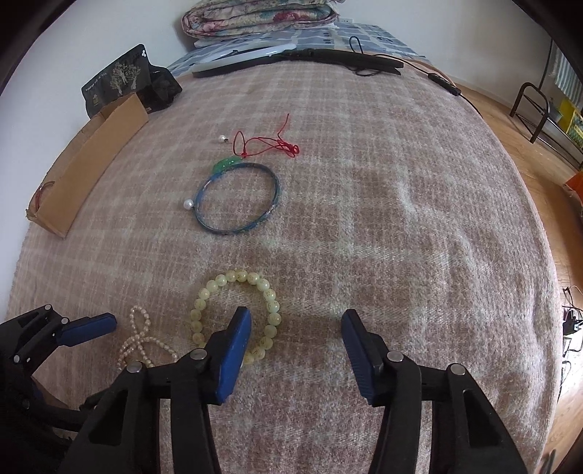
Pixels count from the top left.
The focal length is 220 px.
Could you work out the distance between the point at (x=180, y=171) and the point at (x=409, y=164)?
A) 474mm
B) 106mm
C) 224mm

C) 224mm

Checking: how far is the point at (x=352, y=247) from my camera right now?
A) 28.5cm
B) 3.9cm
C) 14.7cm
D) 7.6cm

C) 14.7cm

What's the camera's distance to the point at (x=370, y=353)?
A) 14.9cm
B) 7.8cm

B) 7.8cm

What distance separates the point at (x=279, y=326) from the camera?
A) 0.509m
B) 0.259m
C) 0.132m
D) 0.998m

C) 0.132m

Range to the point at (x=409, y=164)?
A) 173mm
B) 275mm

A) 173mm

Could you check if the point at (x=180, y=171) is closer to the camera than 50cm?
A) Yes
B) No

A) Yes

